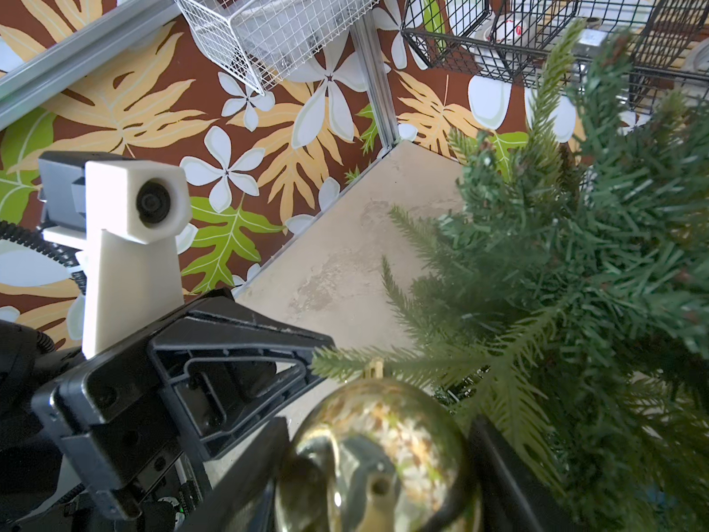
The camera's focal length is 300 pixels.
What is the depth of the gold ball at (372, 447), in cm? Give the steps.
Real size ≈ 4.2 cm
Endpoints: (292, 447), (465, 447)
Size in pixels = 465 - 292 = 173 px
Distance = focal length * real size / size in pixels = 300 * 4.2 / 173 = 7.3 cm
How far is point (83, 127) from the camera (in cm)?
39.9
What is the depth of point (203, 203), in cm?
55.4
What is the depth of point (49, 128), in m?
0.380
